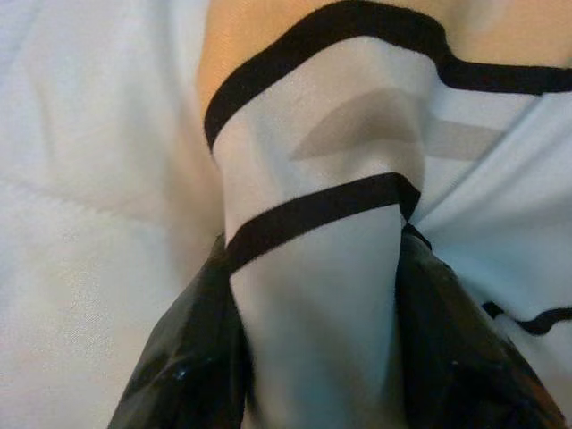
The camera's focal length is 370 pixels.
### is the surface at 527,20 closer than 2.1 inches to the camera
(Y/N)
N

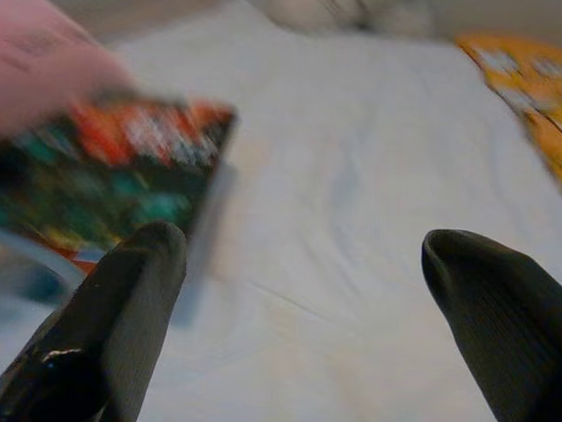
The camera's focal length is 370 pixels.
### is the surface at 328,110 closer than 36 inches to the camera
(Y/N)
Y

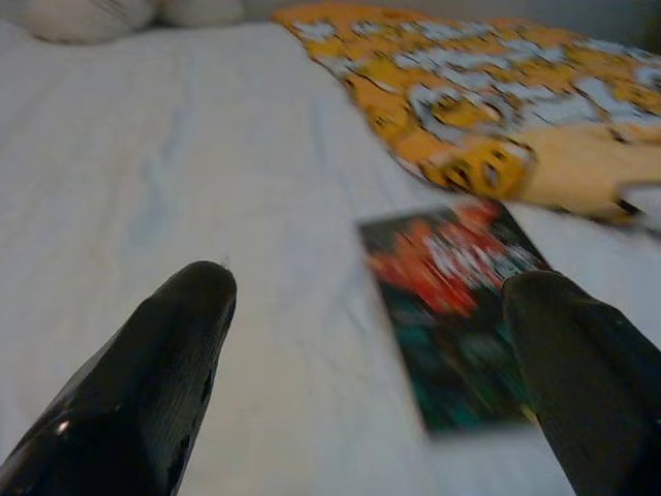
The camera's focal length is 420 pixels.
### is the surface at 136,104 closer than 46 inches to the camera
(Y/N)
Y

